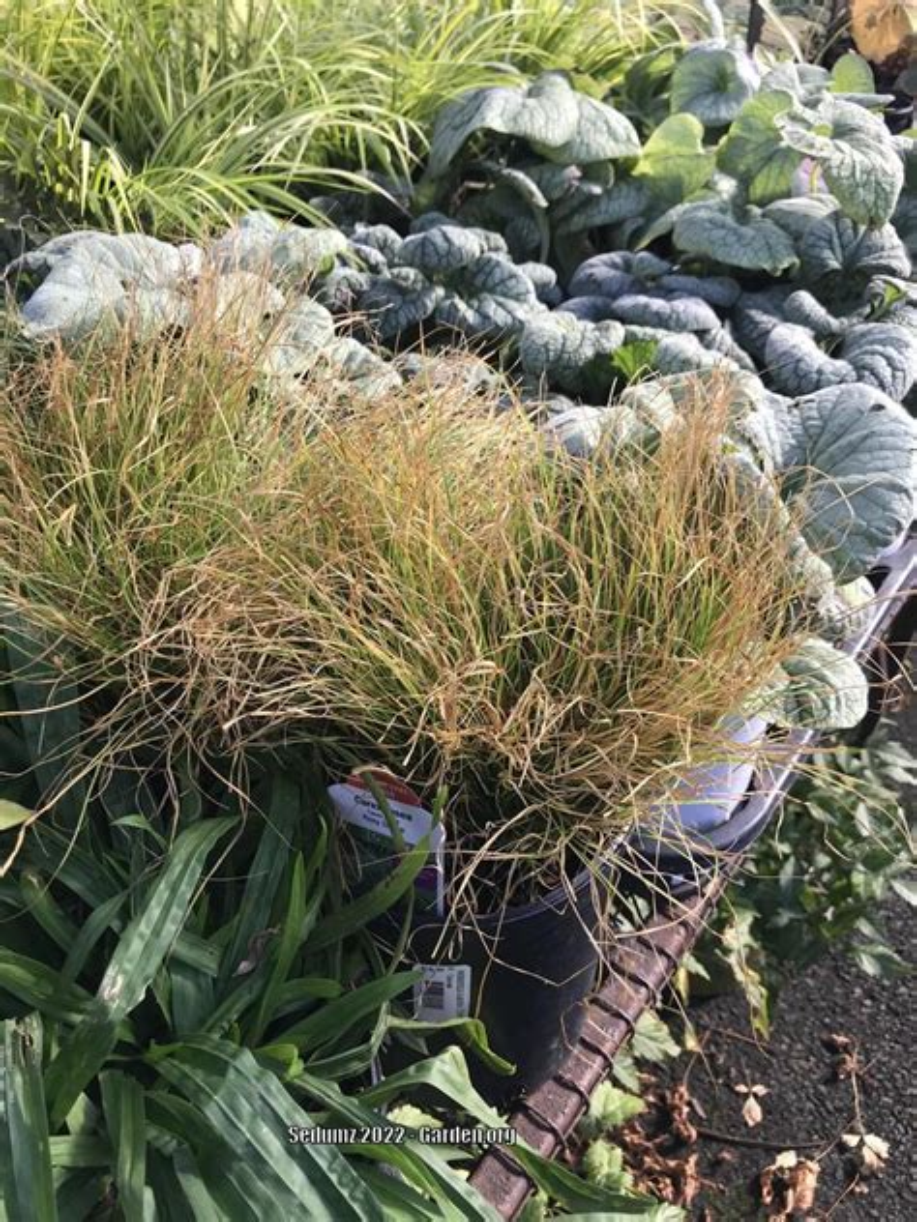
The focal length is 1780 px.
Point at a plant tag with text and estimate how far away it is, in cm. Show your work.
Pixel: (380, 834)
Edges: (349, 776), (442, 913)
Span in pixels = √((442 - 349)² + (913 - 776)²) = 166 px
Physical span ≈ 9.9 cm
Distance = focal length × physical span / span in pixels = 1780 × 9.9 / 166 = 106.2 cm
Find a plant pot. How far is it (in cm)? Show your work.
Pixel: (517, 979)
Edges: (478, 1089), (585, 871)
Span in pixels = √((585 - 478)² + (1089 - 871)²) = 243 px
Physical span ≈ 14.8 cm
Distance = focal length × physical span / span in pixels = 1780 × 14.8 / 243 = 108.4 cm
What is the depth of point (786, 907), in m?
1.546
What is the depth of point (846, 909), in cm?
150.7
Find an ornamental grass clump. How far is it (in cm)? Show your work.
Pixel: (502, 615)
Edges: (188, 621), (792, 621)
Span in pixels = 792 - 188 = 604 px
Physical span ≈ 36.8 cm
Distance = focal length × physical span / span in pixels = 1780 × 36.8 / 604 = 108.5 cm
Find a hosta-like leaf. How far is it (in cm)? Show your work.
Pixel: (534, 122)
Edges: (436, 122), (631, 126)
Span in pixels = √((631 - 436)² + (126 - 122)²) = 195 px
Physical span ≈ 18.9 cm
Distance = focal length × physical span / span in pixels = 1780 × 18.9 / 195 = 172.5 cm
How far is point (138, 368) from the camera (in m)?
1.203
